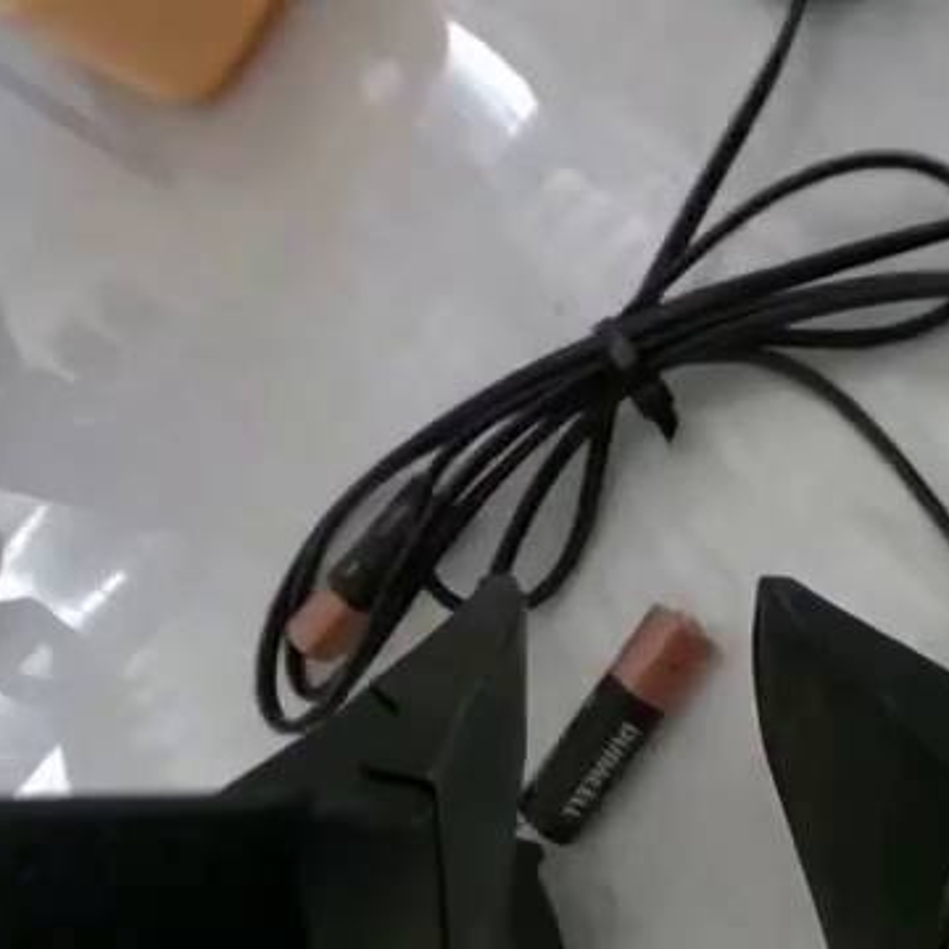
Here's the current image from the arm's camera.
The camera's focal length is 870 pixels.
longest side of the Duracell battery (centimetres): 5.2
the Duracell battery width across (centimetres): 1.4
